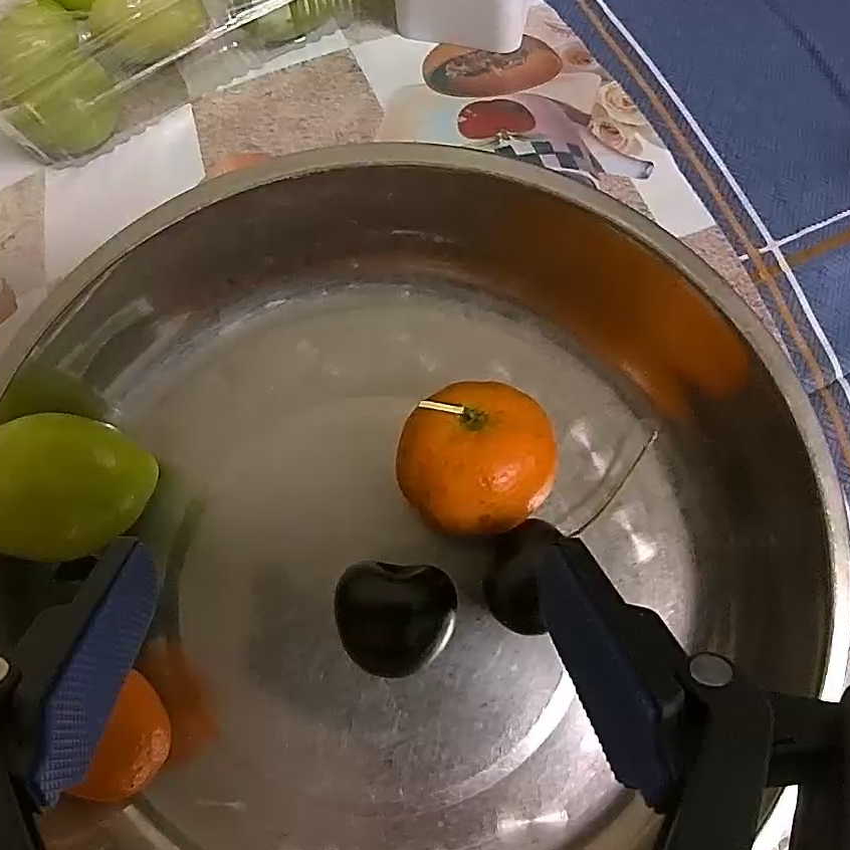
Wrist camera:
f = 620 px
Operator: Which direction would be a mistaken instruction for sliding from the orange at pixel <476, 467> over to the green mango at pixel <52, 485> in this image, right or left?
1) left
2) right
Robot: 2)
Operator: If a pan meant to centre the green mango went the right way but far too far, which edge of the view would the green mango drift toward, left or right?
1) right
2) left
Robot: 1)
